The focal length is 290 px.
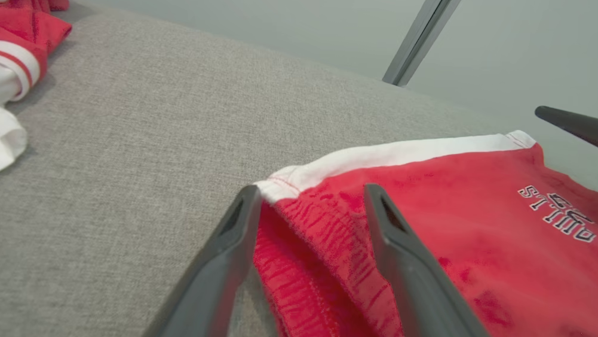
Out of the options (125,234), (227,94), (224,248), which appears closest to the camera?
(224,248)

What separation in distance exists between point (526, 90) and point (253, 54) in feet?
2.336

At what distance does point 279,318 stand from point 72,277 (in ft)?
0.267

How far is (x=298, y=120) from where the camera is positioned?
0.224m

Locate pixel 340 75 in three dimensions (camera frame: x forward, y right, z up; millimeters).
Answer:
(316, 46, 101)

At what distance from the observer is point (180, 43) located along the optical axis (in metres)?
0.256

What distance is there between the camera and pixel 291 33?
57.8 centimetres

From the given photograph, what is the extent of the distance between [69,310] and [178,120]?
11.4cm

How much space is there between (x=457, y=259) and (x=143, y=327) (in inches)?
5.85

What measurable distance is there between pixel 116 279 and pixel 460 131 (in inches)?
12.20

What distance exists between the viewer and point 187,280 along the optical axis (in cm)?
7.0

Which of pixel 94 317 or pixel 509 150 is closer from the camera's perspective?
pixel 94 317

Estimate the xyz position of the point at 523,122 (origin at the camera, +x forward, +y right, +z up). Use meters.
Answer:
(0.728, 0.597, 0.123)

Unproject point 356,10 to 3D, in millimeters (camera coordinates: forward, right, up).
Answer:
(547, 110, 298)

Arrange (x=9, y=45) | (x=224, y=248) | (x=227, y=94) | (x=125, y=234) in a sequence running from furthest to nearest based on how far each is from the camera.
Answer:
(x=227, y=94) → (x=9, y=45) → (x=125, y=234) → (x=224, y=248)

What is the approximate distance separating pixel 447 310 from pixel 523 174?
9.89 inches

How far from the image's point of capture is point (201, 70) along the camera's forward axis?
234mm

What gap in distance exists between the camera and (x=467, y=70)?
2.099 ft

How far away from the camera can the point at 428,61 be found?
0.631 meters

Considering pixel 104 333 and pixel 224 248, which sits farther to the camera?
pixel 104 333

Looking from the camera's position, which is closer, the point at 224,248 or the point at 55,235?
the point at 224,248

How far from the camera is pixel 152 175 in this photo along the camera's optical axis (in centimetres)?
15.4

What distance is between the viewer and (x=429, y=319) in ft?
0.196
